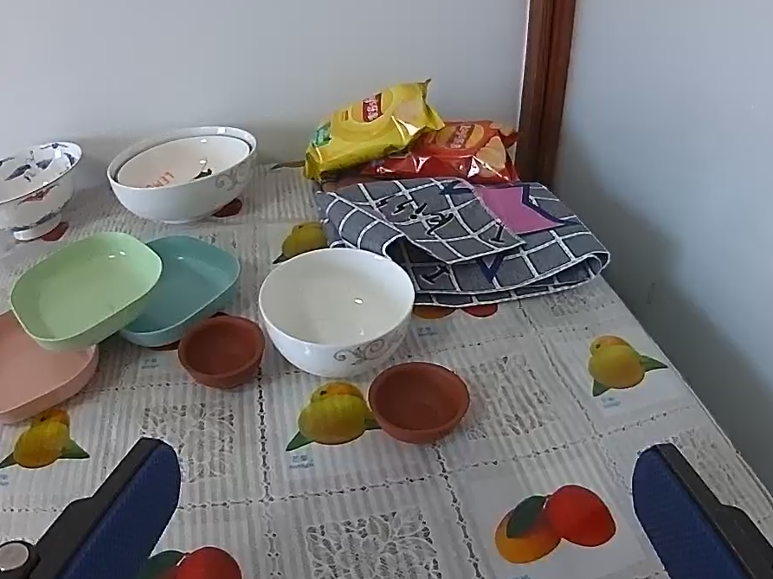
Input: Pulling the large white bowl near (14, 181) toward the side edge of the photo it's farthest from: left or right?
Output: Right.
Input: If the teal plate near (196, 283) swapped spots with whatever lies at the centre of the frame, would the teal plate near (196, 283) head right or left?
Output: Right.
